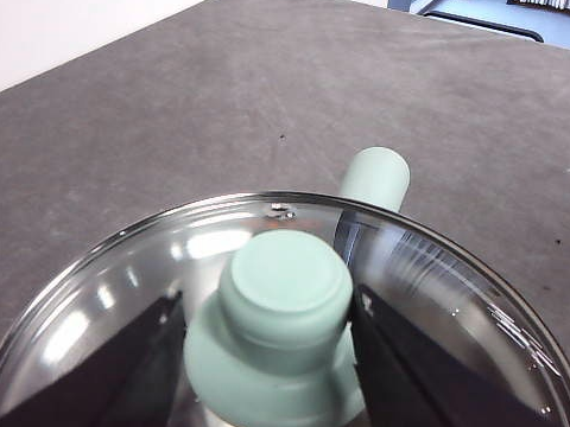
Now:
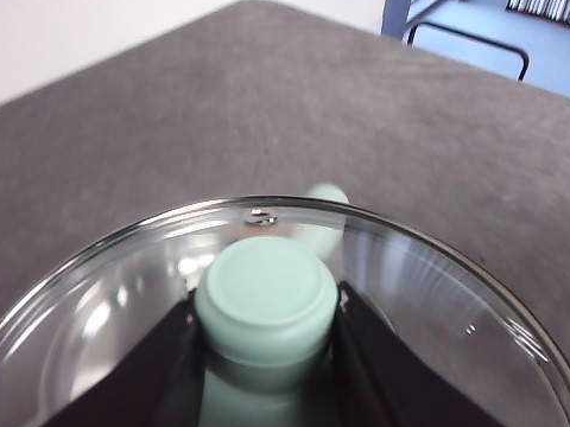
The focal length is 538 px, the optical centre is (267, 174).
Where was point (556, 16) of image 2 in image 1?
[559, 5]
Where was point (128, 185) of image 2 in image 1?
[124, 181]
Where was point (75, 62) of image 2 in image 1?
[60, 54]
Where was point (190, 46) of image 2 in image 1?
[188, 33]
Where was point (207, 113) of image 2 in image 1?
[211, 99]
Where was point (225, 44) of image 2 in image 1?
[225, 29]
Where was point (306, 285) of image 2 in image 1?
moved
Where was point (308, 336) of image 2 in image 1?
moved
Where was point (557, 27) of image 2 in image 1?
[562, 17]
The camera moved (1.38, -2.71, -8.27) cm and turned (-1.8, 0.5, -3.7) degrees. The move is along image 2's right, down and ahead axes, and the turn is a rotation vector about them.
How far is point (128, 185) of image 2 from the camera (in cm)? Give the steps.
In image 1: (124, 181)
Lens distortion: small
Corrected for the turn = (124, 181) rotated by (1.8, -0.5, 3.7) degrees = (119, 155)
Disparity in y = 155 - 185 = -30 px
Pixels from centre = 155 - 174 = -19 px
Depth = (focal length · move down - pixels from centre · move ahead) / disparity = (538 · (-2.71) - (-19) · (-8.27)) / (-30) = (-1457.98 - 157.13) / (-30) = -1615.11 / (-30) = 53.8 cm
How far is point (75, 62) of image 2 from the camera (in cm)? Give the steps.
In image 1: (60, 54)
Lens distortion: small
Corrected for the turn = (60, 54) rotated by (1.8, -0.5, 3.7) degrees = (62, 22)
Disparity in y = 22 - 62 = -40 px
Pixels from centre = 22 - 174 = -152 px
Depth = (focal length · move down - pixels from centre · move ahead) / disparity = (538 · (-2.71) - (-152) · (-8.27)) / (-40) = (-1457.98 - 1257.04) / (-40) = -2715.02 / (-40) = 67.9 cm
